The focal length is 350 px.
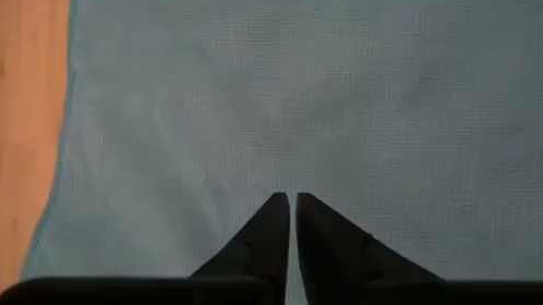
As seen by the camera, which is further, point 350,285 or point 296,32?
point 296,32

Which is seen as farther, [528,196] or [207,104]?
[207,104]

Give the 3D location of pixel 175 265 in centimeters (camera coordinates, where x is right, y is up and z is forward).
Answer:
(-4.3, -5.0, 15.6)

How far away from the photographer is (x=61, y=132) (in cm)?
17.7

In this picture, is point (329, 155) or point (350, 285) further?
point (329, 155)

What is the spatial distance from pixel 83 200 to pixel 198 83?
3.25 inches

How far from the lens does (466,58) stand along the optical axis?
0.128 meters

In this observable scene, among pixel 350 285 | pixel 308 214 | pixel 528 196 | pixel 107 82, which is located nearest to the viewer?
pixel 350 285

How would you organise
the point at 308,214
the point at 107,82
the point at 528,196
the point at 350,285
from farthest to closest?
the point at 107,82 → the point at 528,196 → the point at 308,214 → the point at 350,285

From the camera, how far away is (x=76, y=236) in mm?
171

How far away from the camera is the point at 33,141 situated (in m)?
0.182

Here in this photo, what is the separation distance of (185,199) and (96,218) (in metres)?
0.050

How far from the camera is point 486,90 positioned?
0.412ft

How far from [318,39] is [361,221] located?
2.90 inches

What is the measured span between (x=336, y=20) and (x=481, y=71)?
0.056 metres

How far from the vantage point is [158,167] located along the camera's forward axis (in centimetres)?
16.0

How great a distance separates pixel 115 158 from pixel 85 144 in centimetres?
1.9

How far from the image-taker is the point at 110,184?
0.167m

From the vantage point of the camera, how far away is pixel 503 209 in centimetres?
12.3

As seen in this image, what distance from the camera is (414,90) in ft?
0.433

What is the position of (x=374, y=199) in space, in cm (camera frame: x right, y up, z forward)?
(3.9, -1.8, 13.5)

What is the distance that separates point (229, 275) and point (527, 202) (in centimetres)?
11.3

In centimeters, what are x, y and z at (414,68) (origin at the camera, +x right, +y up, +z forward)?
(5.3, 3.2, 13.2)
